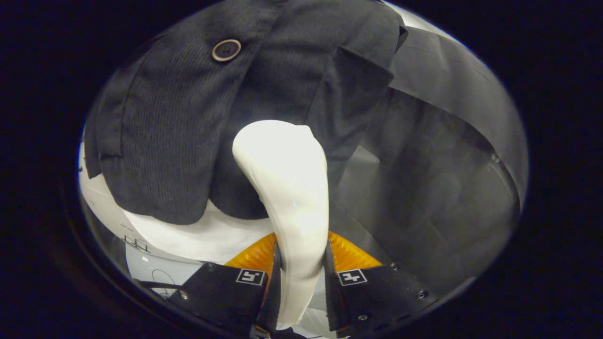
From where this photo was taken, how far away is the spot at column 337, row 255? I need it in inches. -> 3.7 in
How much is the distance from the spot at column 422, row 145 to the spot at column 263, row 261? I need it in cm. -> 58.2 cm
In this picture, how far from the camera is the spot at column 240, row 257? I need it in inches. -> 3.2 in
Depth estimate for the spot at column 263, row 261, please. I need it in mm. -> 83 mm
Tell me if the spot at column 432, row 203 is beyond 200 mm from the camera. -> yes
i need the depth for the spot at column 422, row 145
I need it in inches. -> 16.3 in
